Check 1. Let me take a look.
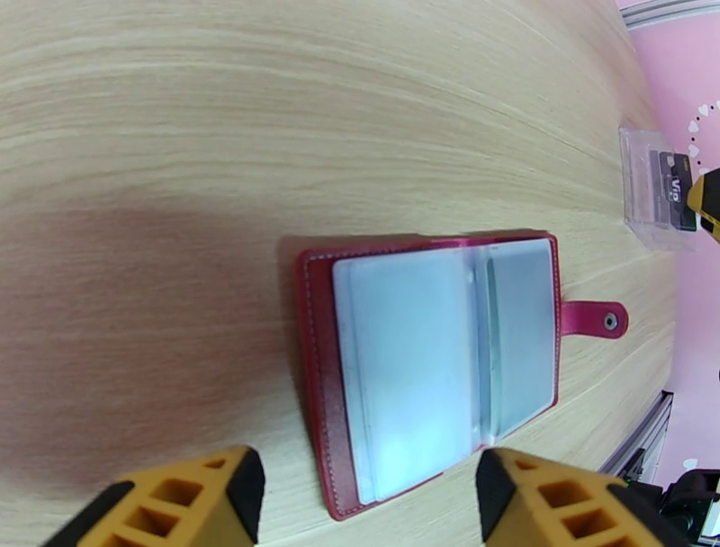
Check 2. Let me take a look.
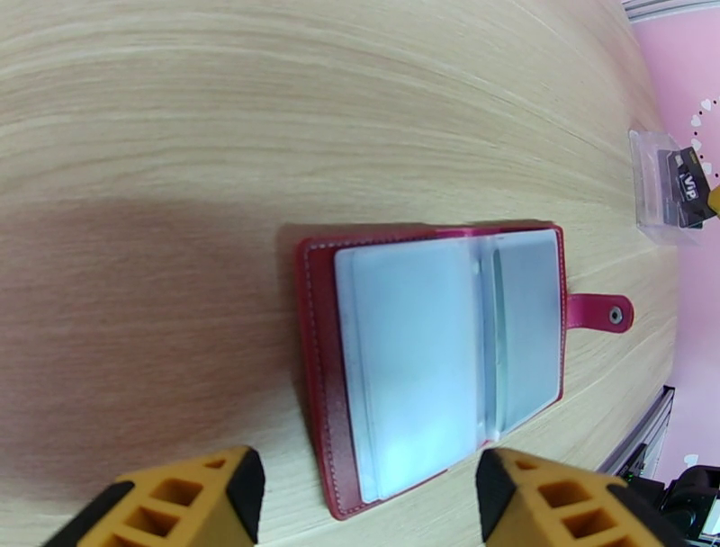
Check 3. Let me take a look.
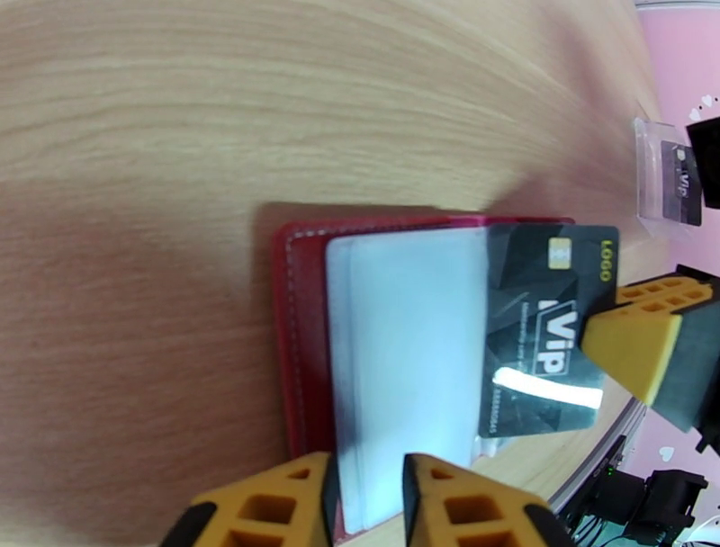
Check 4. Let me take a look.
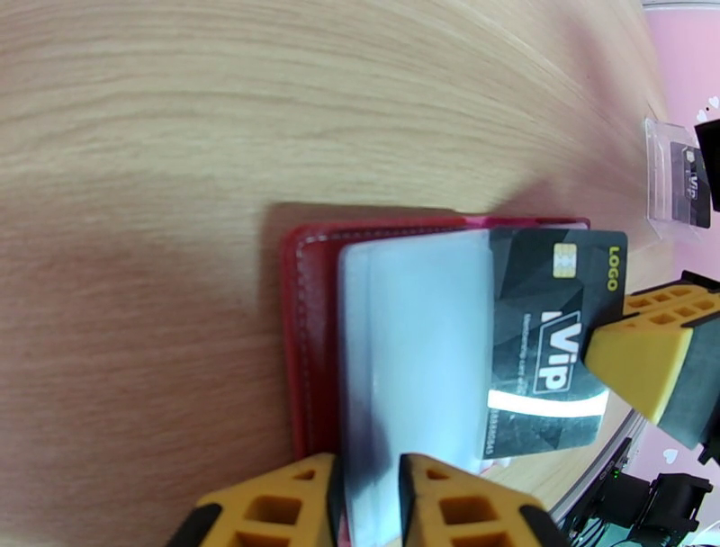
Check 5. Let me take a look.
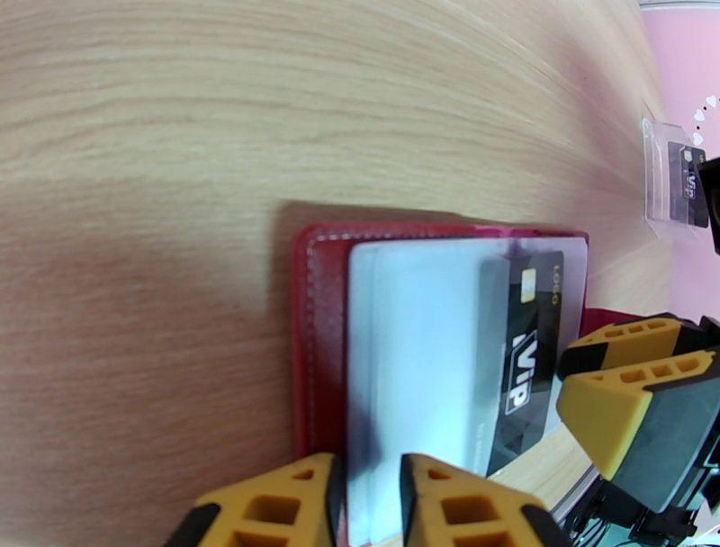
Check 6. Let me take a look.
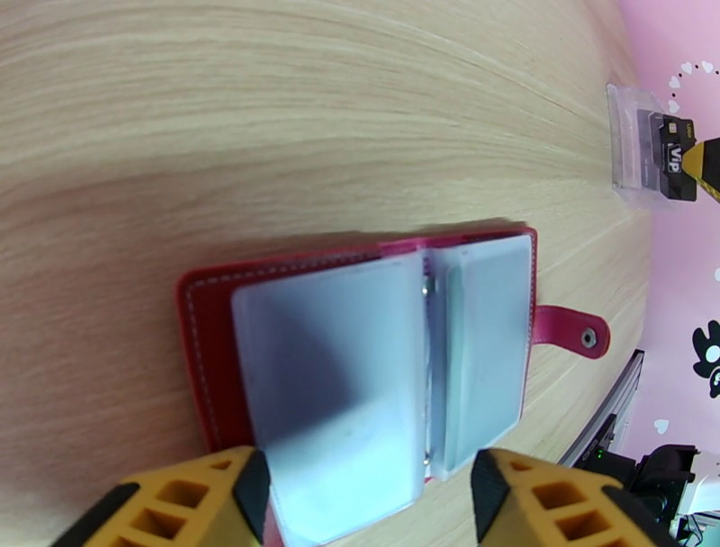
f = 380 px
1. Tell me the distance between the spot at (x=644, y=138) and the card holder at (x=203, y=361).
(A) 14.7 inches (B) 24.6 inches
(A) 14.7 inches
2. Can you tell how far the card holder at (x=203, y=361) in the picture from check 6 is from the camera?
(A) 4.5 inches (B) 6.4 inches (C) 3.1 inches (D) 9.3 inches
(C) 3.1 inches
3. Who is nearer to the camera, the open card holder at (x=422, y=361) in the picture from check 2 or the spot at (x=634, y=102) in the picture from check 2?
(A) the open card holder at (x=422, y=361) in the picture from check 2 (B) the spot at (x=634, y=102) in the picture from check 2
(A) the open card holder at (x=422, y=361) in the picture from check 2
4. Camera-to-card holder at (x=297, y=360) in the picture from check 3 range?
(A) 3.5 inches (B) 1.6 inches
(A) 3.5 inches
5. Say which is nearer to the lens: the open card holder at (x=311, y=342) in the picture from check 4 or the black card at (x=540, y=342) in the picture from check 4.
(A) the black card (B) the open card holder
(B) the open card holder
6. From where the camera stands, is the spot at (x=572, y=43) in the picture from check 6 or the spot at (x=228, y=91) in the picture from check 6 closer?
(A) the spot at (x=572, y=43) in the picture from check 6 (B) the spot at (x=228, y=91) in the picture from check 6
(B) the spot at (x=228, y=91) in the picture from check 6
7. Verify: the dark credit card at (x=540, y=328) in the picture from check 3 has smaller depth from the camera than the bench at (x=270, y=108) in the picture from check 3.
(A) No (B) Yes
(A) No
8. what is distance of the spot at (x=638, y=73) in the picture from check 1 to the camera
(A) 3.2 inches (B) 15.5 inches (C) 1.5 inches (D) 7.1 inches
(B) 15.5 inches
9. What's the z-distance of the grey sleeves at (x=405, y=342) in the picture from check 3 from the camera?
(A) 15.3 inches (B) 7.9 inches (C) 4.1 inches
(C) 4.1 inches
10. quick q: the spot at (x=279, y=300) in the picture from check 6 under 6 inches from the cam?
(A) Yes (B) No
(A) Yes
